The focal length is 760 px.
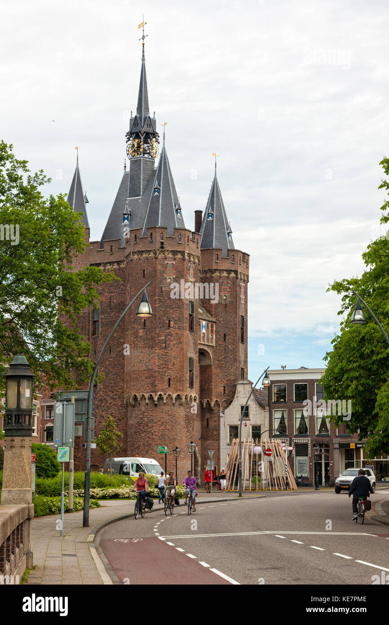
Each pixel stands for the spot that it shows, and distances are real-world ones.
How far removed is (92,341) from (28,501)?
56352 millimetres

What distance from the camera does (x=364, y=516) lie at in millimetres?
23766

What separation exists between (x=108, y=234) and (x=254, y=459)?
79.2 ft

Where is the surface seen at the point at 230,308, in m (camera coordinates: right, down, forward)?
(3.37, -0.36, 70.56)

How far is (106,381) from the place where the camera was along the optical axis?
65062mm

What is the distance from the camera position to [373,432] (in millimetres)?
27797

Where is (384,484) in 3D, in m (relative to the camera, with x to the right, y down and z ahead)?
(17.06, 15.37, 67.94)

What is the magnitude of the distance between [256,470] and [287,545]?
45193 millimetres

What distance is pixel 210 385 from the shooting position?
68.4 metres

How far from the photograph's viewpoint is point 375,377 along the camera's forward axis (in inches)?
1042

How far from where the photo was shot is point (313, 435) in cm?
6869

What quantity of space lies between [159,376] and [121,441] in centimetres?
669

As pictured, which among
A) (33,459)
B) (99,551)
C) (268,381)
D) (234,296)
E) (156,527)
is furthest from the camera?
(234,296)

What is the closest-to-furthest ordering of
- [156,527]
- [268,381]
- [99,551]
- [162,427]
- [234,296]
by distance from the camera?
[99,551]
[156,527]
[268,381]
[162,427]
[234,296]

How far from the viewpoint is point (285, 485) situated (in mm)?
59625

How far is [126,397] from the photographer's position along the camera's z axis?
6291cm

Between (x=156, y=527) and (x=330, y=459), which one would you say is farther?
(x=330, y=459)

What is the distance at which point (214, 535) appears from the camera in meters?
19.7

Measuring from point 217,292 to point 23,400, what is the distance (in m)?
59.3

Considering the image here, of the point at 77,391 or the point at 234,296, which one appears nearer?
the point at 77,391

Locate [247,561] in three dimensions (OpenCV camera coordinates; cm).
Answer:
(97, 456, 1387)

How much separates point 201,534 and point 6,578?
12.3 metres

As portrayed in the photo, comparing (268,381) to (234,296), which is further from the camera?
(234,296)
